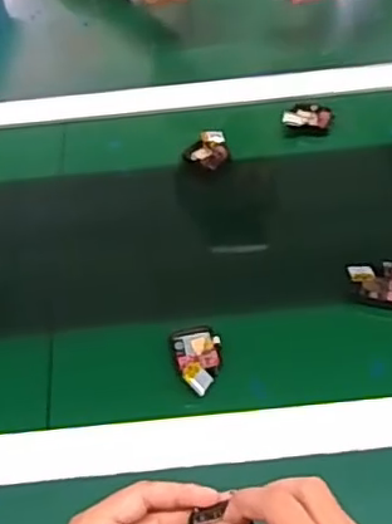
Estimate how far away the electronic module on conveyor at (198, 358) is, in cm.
56.2
